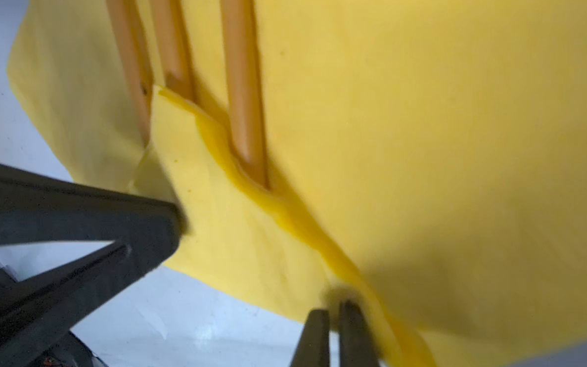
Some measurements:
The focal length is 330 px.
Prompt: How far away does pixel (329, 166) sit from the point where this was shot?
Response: roughly 0.082 m

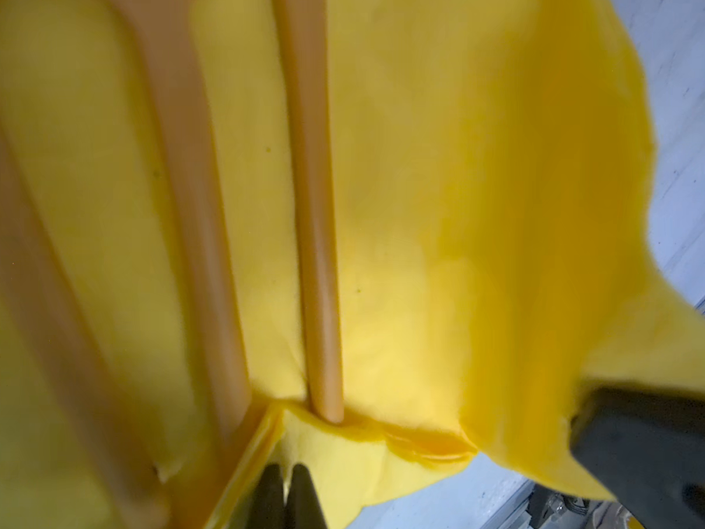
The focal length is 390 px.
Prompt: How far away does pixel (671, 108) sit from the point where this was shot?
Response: roughly 0.194 m

